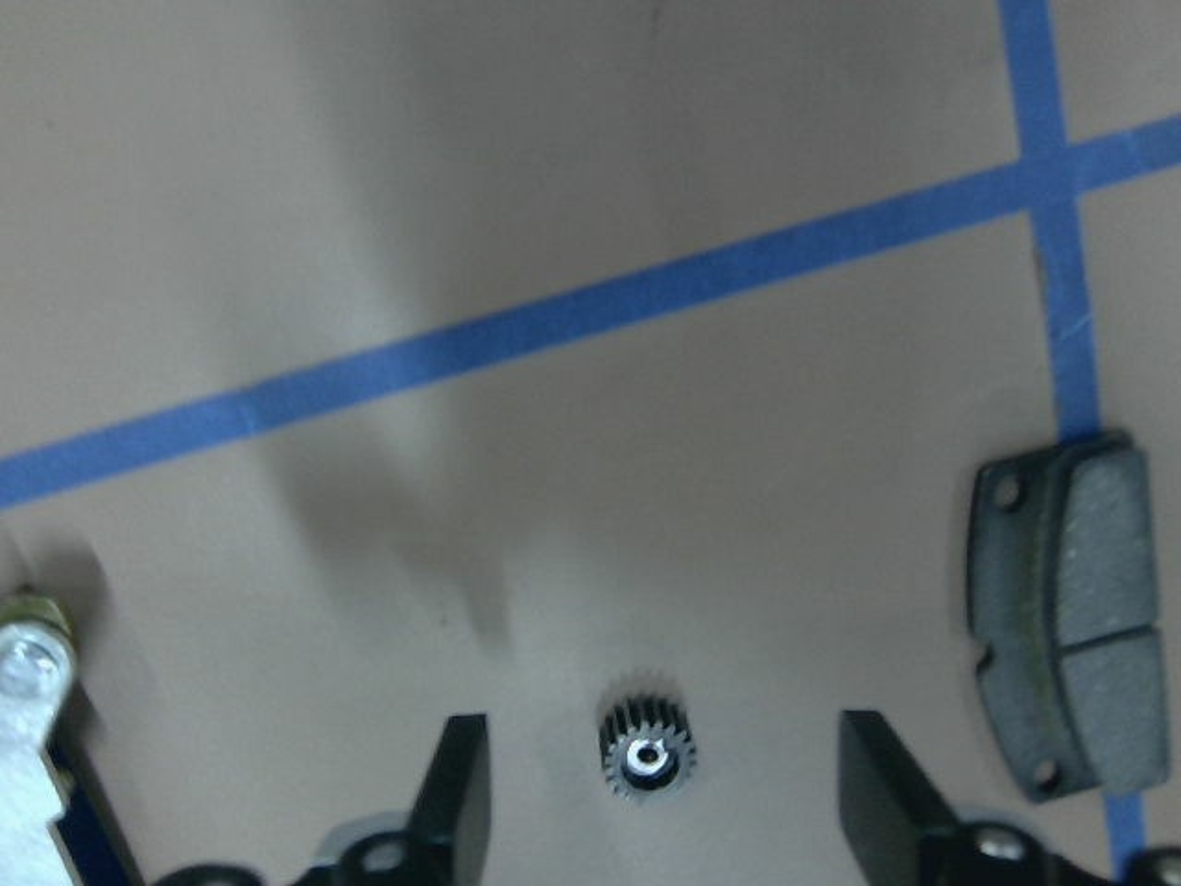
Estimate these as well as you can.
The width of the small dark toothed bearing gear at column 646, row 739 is 2 cm.
